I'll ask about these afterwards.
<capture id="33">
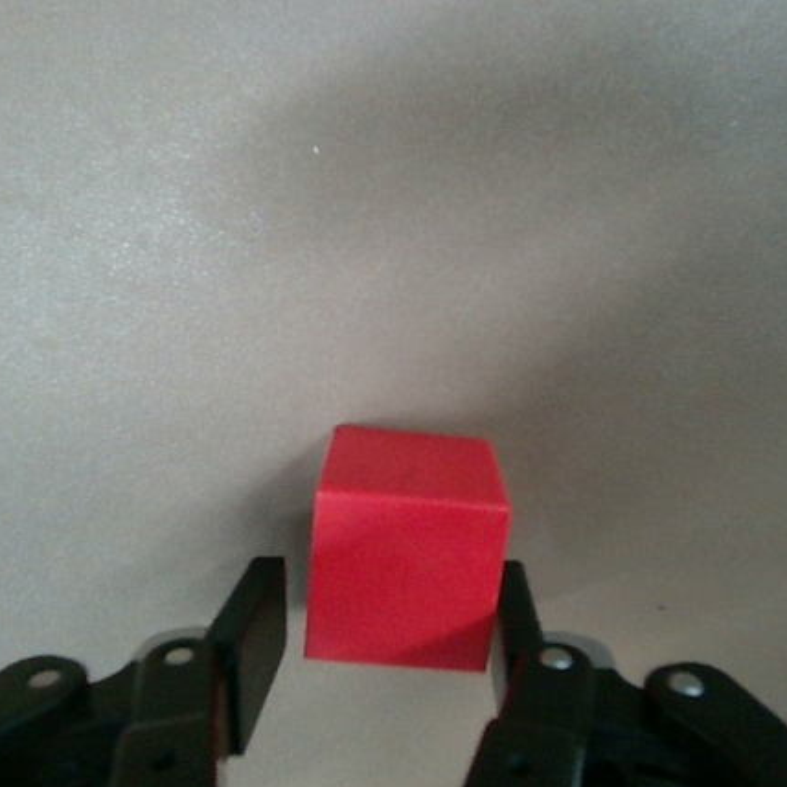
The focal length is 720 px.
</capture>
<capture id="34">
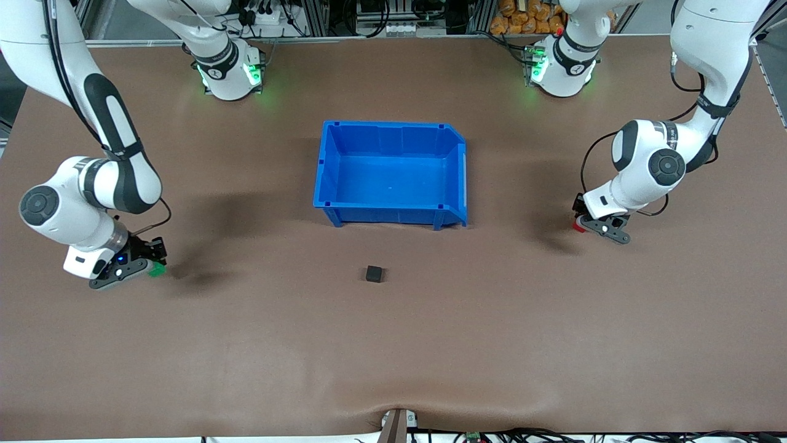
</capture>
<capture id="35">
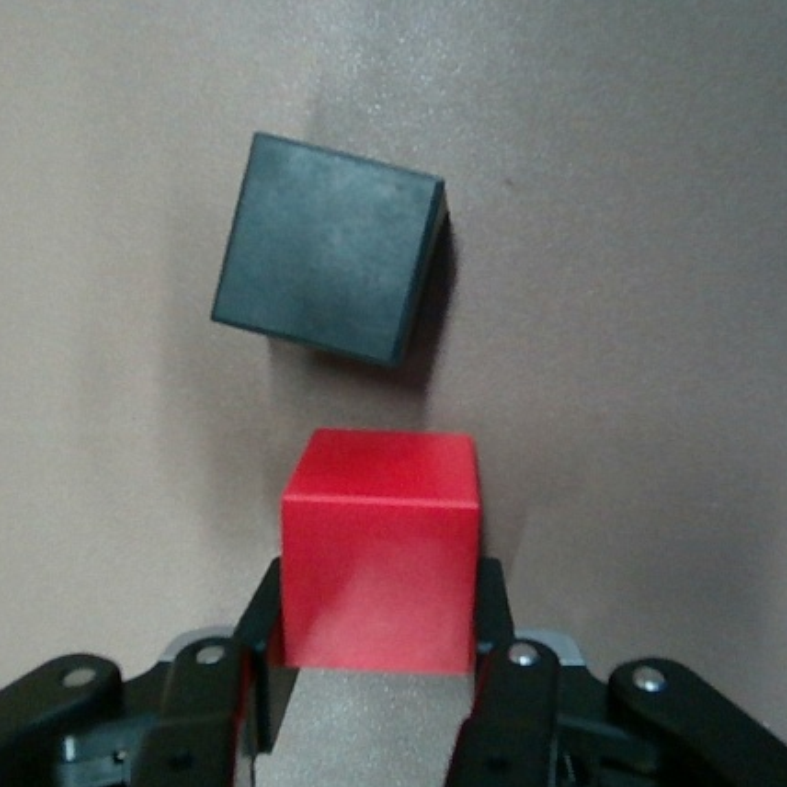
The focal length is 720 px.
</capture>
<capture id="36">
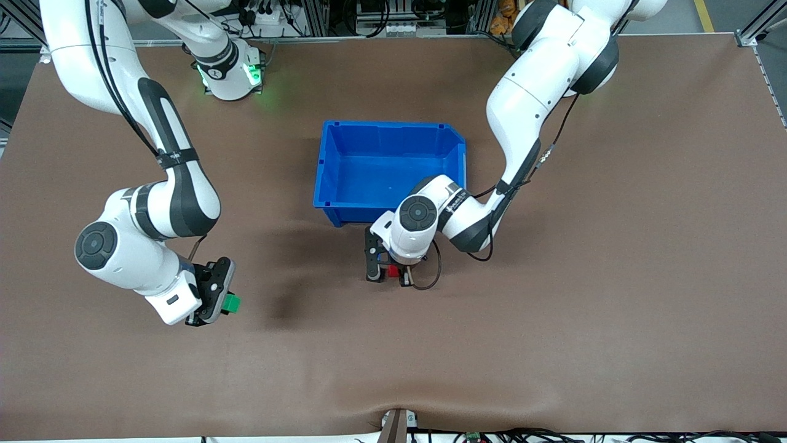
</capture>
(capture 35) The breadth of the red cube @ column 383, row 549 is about 3.6cm.
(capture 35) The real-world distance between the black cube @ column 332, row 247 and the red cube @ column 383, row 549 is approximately 5.6cm.
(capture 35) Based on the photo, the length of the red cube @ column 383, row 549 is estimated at 5.0cm.
